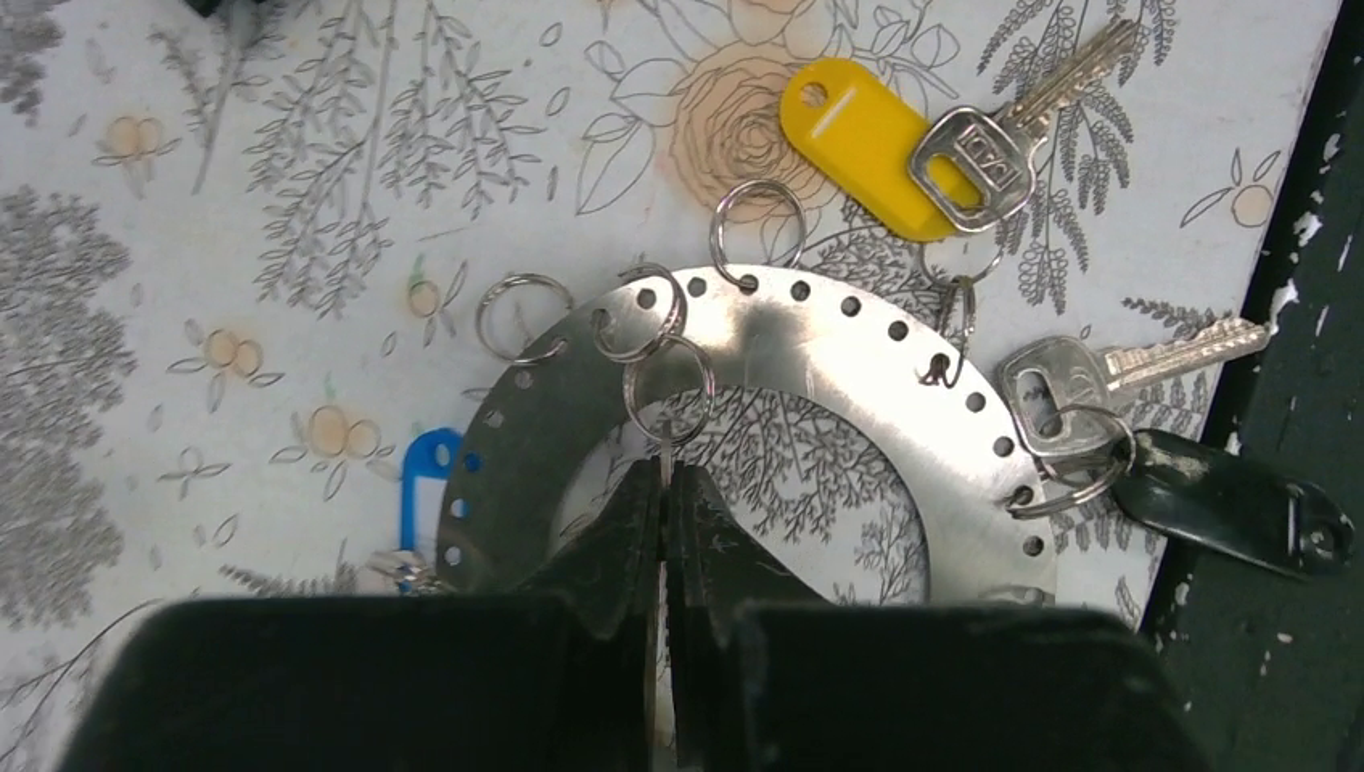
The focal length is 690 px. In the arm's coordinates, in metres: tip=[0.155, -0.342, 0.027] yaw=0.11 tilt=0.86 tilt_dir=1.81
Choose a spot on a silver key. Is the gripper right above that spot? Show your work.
Silver key: pixel (986, 143)
Where the gripper would land: (684, 472)
Gap right in the picture: about 0.065 m
Gap up in the picture: about 0.072 m
Picture right, in the arm's axes = (cos(yaw), sin(yaw)) = (cos(0.11), sin(0.11)) = (0.994, 0.110)
Picture up, in the arm's axes = (-sin(yaw), cos(yaw)) = (-0.110, 0.994)
Move = gap right * picture right + gap up * picture up = 0.065 * (0.994, 0.110) + 0.072 * (-0.110, 0.994) = (0.057, 0.079) m
New position = tip + move = (0.155, -0.342) + (0.057, 0.079) = (0.212, -0.263) m
Length of the move = sqrt(0.057^2 + 0.079^2) = 0.097 m
Lined up (within 0.02 m)? 0.097 >= 0.02, so no
